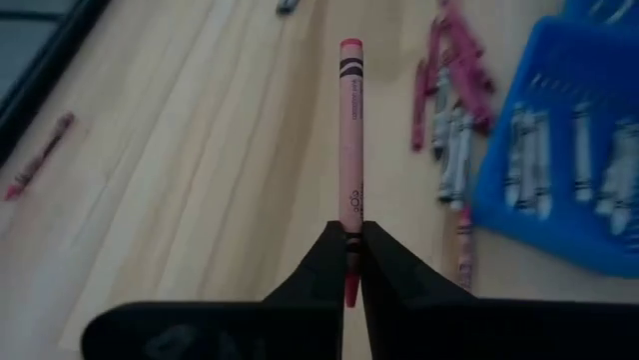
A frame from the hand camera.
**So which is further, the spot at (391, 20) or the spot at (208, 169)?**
The spot at (391, 20)

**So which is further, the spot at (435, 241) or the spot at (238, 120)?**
The spot at (238, 120)

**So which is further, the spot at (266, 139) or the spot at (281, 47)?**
The spot at (281, 47)

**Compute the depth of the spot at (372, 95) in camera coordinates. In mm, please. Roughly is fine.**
281 mm

